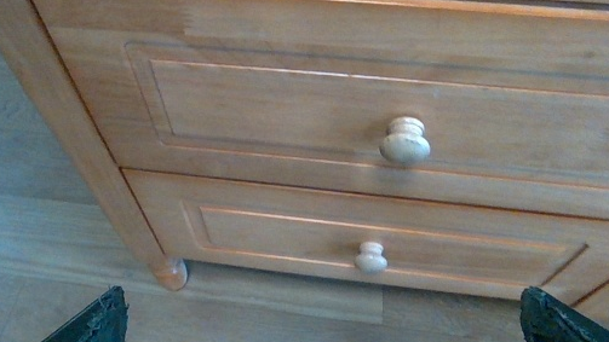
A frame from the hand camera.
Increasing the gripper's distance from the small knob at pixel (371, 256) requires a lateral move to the left.
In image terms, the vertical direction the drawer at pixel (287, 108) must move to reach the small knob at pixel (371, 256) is down.
